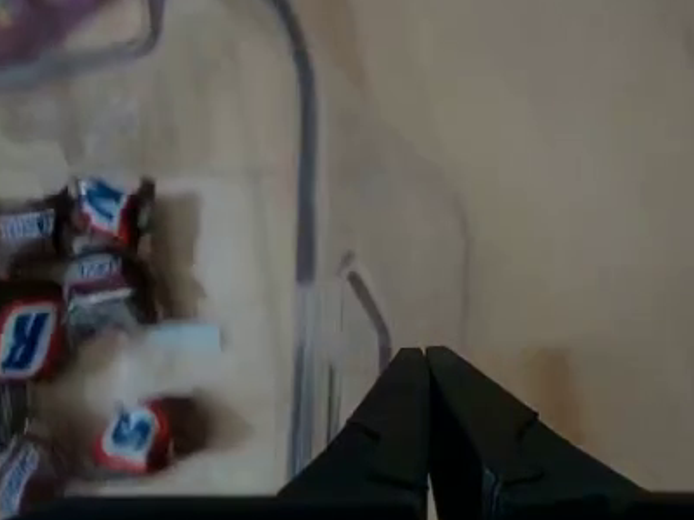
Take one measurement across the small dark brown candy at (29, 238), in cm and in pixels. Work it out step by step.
Physical size ≈ 2.4 cm
Edges: (25, 202), (33, 261)
Size in pixels = √((33 - 25)² + (261 - 202)²) = 60 px
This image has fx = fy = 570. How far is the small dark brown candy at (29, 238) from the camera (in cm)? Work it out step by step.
Depth = focal length · physical size / size in pixels = 570 · 2.4 / 60 = 22.8 cm
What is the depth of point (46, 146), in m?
0.268
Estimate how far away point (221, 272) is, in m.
0.215
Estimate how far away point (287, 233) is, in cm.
20.2
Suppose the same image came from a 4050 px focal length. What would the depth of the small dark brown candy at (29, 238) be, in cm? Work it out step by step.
Depth = focal length · physical size / size in pixels = 4050 · 2.4 / 60 = 162.0 cm
